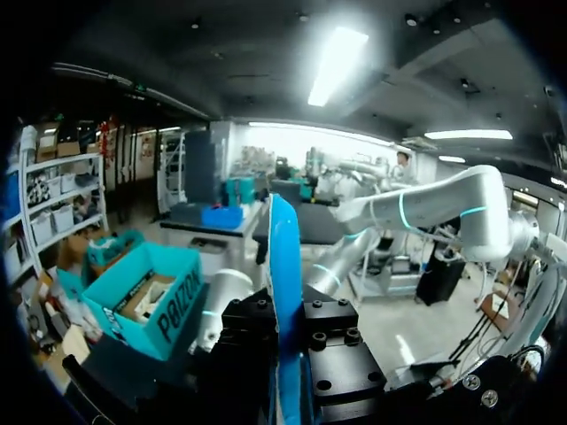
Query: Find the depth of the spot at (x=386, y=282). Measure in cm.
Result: About 165.0 cm.
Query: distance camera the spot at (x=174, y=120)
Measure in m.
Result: Close to 4.304 m.
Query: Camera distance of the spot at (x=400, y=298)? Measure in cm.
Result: It's about 168.7 cm away.
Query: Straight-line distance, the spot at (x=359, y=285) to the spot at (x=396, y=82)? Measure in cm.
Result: That's roughly 330.5 cm.
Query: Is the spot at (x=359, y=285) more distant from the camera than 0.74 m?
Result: yes
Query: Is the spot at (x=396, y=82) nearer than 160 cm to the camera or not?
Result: no
